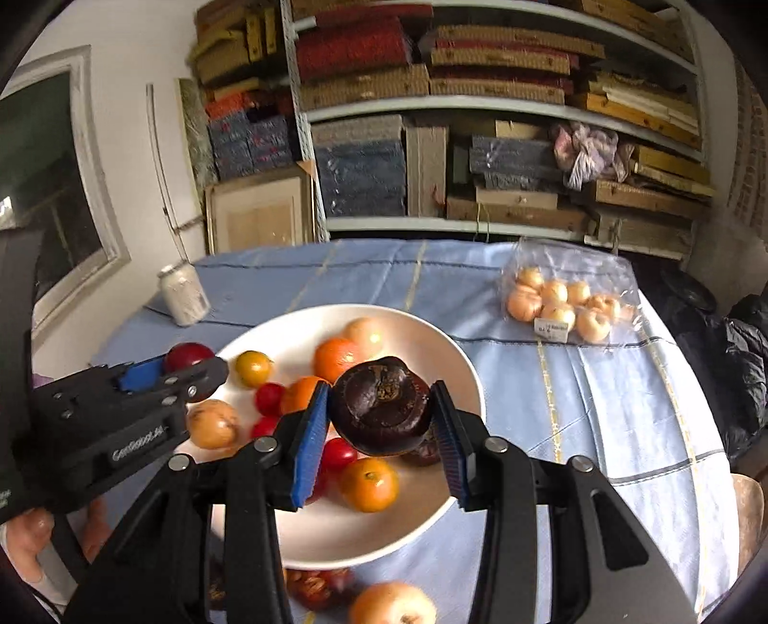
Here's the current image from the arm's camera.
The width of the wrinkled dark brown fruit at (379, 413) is 4.2 cm.
